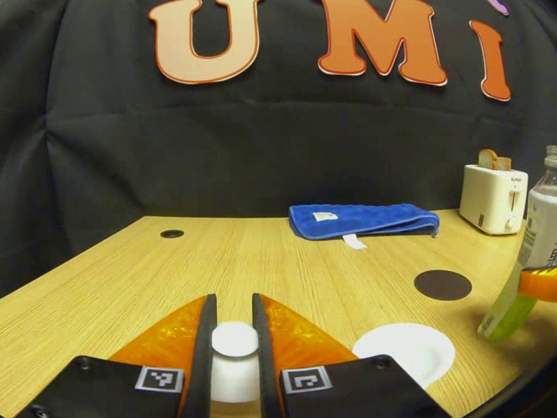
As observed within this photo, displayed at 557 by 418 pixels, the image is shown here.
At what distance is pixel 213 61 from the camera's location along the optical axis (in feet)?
1.784

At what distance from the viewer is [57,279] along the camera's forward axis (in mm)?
293

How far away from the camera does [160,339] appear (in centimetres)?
9.5

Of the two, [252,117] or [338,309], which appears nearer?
[338,309]

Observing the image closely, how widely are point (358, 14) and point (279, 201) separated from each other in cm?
61.3

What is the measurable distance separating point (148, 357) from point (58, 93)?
77.9 centimetres

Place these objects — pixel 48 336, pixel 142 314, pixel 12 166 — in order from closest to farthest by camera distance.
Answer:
pixel 48 336, pixel 142 314, pixel 12 166

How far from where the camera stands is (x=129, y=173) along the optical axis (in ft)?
2.118

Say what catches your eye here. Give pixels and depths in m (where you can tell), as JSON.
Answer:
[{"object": "wooden table", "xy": [100, 297], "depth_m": 0.285}, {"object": "bottle", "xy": [545, 232]}, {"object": "dark round coaster", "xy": [443, 285]}, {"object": "open white teacup", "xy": [410, 349]}, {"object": "folded blue towel", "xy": [362, 220], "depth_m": 0.612}, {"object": "white teacup lid", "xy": [235, 370], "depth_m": 0.091}]

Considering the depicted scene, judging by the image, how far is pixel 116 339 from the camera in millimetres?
213

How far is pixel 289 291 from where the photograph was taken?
36.6 centimetres

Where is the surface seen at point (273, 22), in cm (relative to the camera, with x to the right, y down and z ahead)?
(1.4, -52.1, 49.6)

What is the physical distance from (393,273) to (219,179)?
1.618 ft

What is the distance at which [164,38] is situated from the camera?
0.511m

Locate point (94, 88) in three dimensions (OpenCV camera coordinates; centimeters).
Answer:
(-49.0, -37.0, 50.6)

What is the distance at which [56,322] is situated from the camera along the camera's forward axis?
203mm

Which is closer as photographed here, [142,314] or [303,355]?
[303,355]

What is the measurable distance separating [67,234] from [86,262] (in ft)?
1.078
